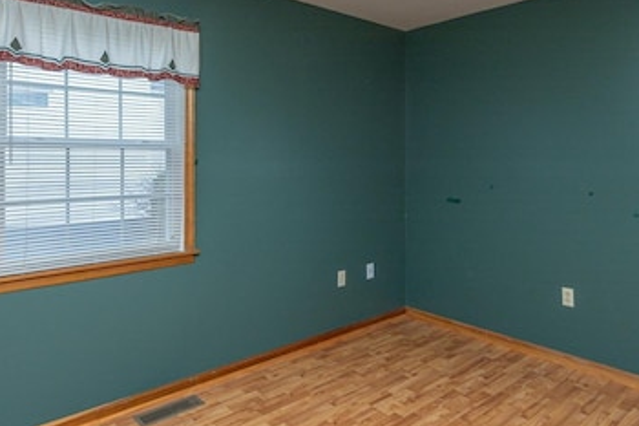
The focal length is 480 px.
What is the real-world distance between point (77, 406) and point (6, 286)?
704mm

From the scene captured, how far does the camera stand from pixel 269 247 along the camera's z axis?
3197mm

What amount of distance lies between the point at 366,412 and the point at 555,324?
1.44 m

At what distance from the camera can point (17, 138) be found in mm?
2252

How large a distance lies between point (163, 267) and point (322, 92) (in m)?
1.60

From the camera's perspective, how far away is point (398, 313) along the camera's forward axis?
404 cm

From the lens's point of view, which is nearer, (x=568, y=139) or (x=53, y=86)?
(x=53, y=86)

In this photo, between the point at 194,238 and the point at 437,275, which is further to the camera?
the point at 437,275

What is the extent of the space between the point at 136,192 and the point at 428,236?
2.26 meters

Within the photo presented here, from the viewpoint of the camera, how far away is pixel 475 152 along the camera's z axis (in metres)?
3.46

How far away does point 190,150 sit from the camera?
2777mm

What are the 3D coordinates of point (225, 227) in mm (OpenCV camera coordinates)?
(-565, 78, 2981)

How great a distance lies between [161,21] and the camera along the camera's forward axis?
260 cm

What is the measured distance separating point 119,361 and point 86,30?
170 cm

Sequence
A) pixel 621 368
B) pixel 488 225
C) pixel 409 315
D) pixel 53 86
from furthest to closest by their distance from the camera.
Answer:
pixel 409 315, pixel 488 225, pixel 621 368, pixel 53 86

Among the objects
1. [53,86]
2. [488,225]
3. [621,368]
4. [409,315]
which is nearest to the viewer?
[53,86]

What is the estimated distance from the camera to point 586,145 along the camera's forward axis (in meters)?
2.85

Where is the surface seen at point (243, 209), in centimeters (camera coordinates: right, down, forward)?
(-47, -3, 305)

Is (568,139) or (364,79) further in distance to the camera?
(364,79)

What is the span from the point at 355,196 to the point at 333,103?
28.7 inches

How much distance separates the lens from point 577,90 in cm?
286

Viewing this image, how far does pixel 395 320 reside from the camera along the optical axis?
394 cm

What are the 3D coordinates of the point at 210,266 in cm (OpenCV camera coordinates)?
(-64, 30, 294)
